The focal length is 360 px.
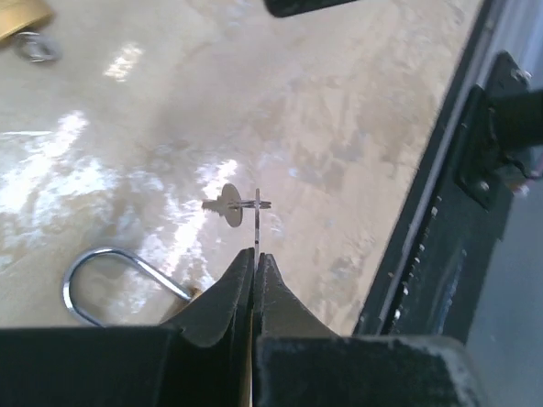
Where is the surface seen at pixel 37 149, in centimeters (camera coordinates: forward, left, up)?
(19.8, 13.0, 3.0)

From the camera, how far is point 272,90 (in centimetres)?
27.7

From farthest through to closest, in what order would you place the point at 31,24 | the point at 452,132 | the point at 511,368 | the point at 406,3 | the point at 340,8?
the point at 511,368
the point at 452,132
the point at 406,3
the point at 340,8
the point at 31,24

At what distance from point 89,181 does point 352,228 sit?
209 mm

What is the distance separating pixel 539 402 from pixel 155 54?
0.60 metres

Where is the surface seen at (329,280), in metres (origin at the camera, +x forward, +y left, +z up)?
(0.299, -0.049, -0.065)

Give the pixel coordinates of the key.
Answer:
(256,228)

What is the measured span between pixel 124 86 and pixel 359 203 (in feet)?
0.69

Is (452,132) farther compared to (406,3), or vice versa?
(452,132)

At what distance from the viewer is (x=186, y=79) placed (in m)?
0.24

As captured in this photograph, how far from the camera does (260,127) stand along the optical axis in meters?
0.27

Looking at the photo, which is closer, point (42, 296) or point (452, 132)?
point (42, 296)

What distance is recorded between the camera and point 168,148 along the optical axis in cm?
23.5

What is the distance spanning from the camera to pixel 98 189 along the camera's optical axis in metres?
0.21

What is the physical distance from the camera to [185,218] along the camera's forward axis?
23.9 cm

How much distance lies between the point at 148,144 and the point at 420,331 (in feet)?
0.99

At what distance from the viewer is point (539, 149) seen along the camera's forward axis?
0.46 m

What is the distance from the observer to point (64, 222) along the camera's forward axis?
0.20 m
